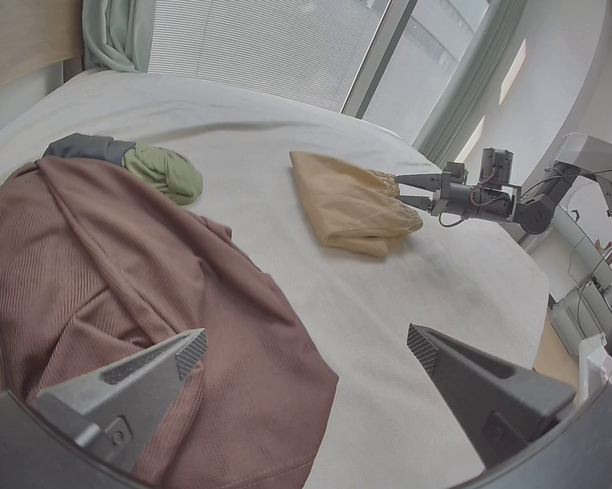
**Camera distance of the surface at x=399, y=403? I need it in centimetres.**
19.6

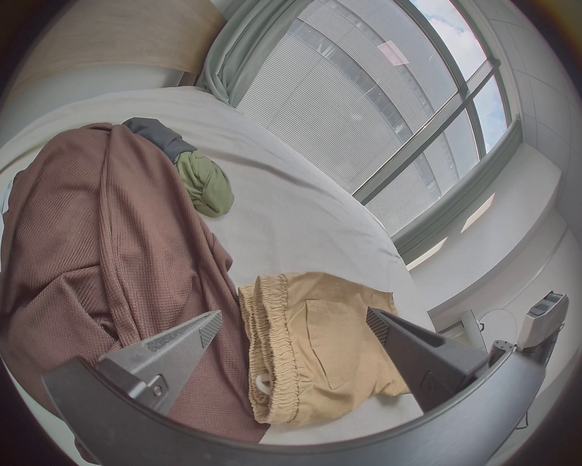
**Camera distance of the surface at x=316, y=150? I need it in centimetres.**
114.6

